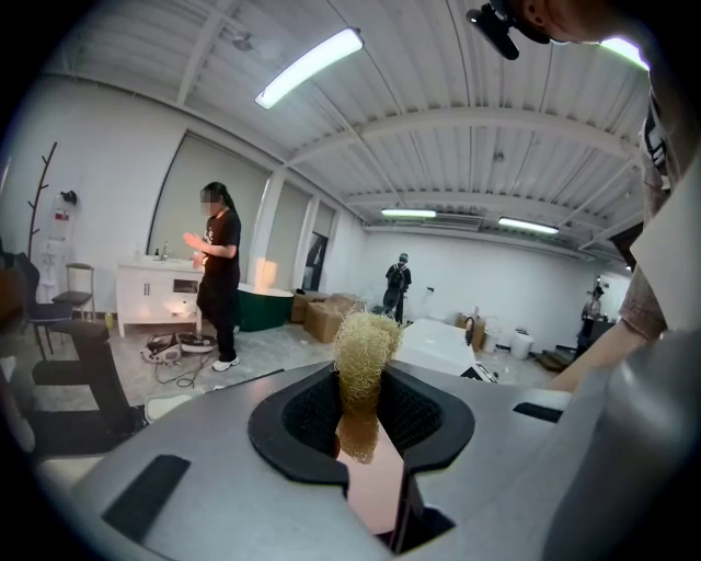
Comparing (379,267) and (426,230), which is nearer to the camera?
(426,230)

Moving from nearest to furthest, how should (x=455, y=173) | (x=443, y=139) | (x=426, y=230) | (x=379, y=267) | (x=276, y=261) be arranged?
(x=443, y=139)
(x=455, y=173)
(x=276, y=261)
(x=426, y=230)
(x=379, y=267)

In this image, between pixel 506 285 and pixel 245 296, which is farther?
pixel 506 285

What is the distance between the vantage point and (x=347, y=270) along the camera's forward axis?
185.37 inches

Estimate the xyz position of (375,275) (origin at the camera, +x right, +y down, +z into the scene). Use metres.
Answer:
(0.547, -0.117, 4.925)

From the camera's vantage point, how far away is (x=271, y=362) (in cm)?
151.3

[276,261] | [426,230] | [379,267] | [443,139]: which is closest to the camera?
[443,139]

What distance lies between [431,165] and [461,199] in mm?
880

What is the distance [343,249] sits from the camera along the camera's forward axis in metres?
4.407

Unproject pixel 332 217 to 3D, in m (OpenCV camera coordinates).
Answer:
(-0.635, -1.618, 4.152)

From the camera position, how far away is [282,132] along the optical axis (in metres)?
1.874

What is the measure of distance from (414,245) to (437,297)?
1.525m

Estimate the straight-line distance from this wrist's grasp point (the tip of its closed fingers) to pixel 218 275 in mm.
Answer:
1388

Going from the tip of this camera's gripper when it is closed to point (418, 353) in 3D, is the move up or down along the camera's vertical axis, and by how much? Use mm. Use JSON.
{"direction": "down", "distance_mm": 561}

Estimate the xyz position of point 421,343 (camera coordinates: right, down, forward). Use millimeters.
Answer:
(606, 605, 1455)

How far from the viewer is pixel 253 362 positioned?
4.624 feet

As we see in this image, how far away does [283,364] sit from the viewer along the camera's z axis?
153.6cm

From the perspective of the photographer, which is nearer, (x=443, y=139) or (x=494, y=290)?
(x=443, y=139)

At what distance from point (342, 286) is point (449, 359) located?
12.021 ft

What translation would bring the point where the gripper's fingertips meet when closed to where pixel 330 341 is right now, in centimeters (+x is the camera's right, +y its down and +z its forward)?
(-39.9, 85.8, 223.3)

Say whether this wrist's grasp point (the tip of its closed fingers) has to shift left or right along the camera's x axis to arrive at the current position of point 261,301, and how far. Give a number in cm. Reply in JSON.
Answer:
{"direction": "left", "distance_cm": 129.4}

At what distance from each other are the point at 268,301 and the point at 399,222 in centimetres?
390.0

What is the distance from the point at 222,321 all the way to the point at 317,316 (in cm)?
139.5

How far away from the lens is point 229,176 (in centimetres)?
194.3

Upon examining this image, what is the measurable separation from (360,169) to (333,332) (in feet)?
9.301

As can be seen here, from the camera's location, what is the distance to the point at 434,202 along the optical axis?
2.838m

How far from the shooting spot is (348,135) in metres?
1.737
